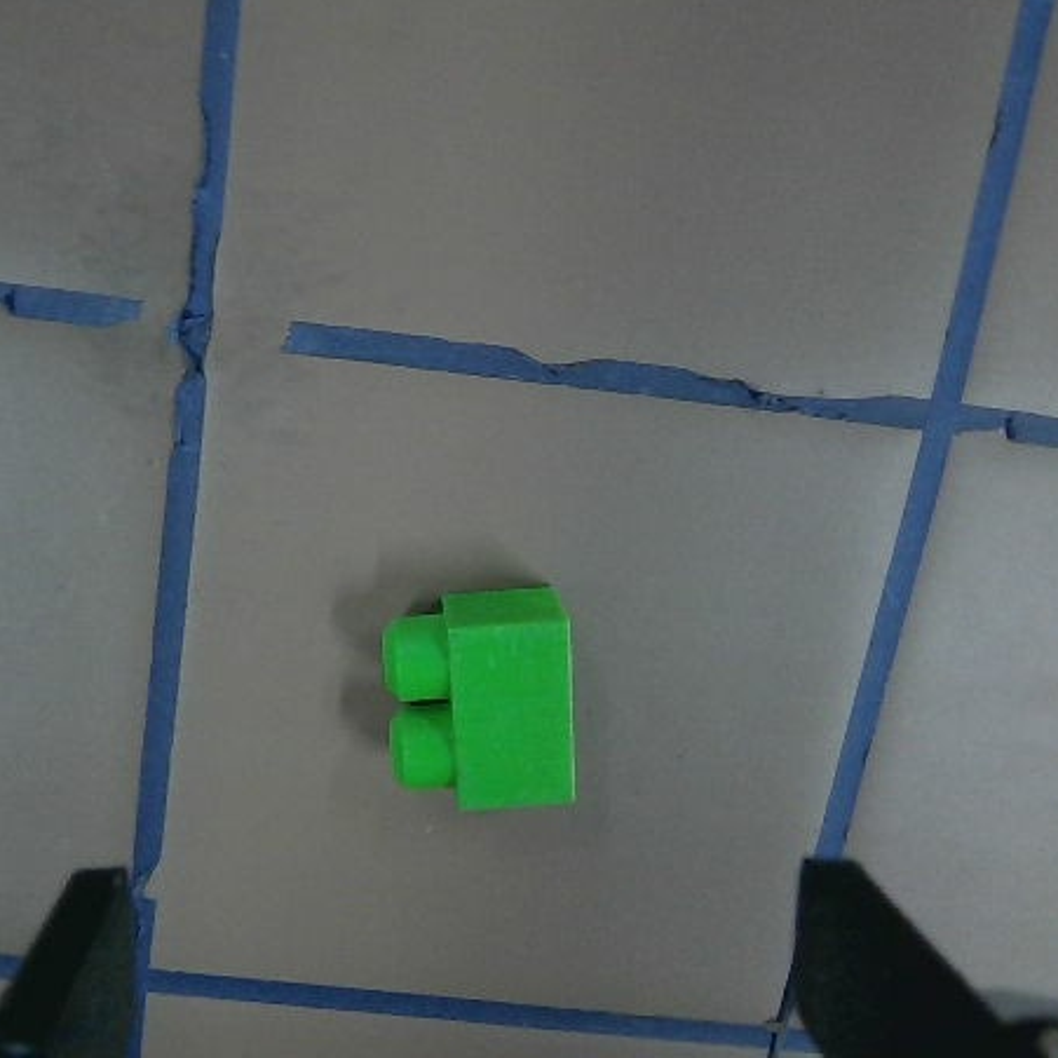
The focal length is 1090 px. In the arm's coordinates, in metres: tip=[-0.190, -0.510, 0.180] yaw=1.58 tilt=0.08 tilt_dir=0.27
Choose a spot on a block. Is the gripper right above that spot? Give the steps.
Block: at (479, 669)
Going straight down, the gripper lands at: (401, 552)
Offset right in the picture ≈ 0.023 m
Offset up in the picture ≈ -0.029 m
Picture right, in the arm's axes = (cos(yaw), sin(yaw)) = (cos(1.58), sin(1.58)) = (-0.009, 1.000)
Picture up, in the arm's axes = (-sin(yaw), cos(yaw)) = (-1.000, -0.009)
Move = offset right × picture right + offset up × picture up = 0.023 × (-0.009, 1.000) + (-0.029) × (-1.000, -0.009) = (0.029, 0.023) m
New position = tip + move = (-0.190, -0.510) + (0.029, 0.023) = (-0.161, -0.487) m
Distance to move = √(0.029² + 0.023²) = 0.037 m
Lined up (within 0.02 m)? 0.037 ≥ 0.02, so no
